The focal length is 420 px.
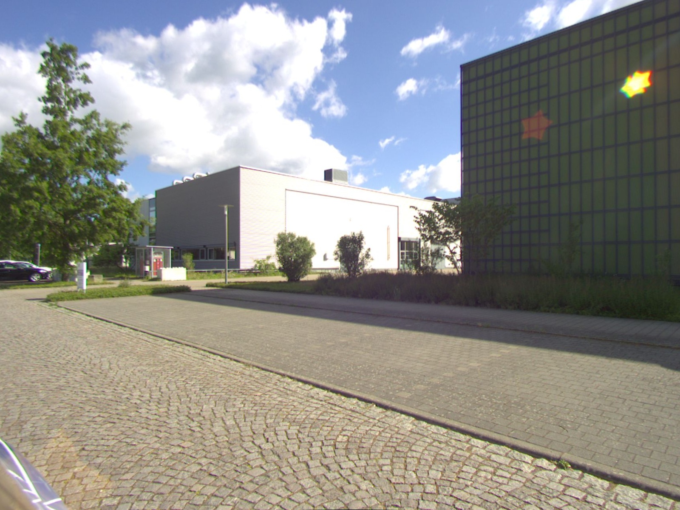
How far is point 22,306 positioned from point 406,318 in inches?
498

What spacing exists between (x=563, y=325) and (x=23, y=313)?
13771 millimetres

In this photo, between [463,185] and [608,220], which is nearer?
[608,220]

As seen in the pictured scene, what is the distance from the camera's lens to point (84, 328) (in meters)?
9.20

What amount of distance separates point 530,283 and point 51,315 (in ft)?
42.0

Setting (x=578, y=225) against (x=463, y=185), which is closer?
(x=578, y=225)

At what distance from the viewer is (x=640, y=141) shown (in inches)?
584

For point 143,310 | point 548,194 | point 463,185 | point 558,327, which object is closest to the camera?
point 558,327

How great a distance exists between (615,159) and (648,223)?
2.60 metres

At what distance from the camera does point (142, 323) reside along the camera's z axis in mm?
9563

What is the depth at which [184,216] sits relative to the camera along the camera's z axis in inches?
1630

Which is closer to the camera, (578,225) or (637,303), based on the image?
(637,303)

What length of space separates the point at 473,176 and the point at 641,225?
7007mm

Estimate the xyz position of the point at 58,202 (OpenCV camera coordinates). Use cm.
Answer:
(-1494, -274, 2306)

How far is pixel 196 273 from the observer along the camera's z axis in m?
31.6

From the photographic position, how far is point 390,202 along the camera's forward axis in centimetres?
4767

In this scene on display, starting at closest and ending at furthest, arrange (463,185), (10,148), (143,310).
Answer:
1. (143,310)
2. (463,185)
3. (10,148)

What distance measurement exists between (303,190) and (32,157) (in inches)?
782

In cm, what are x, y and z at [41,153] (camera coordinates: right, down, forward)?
(-1514, -501, 2208)

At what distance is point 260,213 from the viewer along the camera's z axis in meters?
35.6

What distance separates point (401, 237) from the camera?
161 ft

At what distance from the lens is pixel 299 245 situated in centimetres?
2303

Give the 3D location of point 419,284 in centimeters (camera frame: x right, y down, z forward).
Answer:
(252, 91, 1334)
